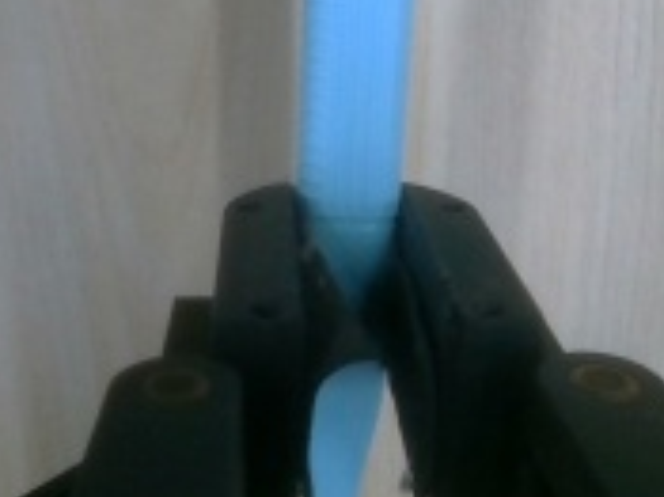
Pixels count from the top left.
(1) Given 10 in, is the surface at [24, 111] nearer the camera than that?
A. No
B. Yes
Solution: B
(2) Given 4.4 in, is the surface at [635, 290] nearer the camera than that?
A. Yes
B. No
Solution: B
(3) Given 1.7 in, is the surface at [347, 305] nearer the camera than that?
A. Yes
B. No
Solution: B
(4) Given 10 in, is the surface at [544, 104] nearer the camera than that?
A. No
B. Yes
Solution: B
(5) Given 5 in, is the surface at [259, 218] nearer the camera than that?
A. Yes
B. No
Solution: A
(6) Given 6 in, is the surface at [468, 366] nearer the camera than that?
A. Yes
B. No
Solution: A
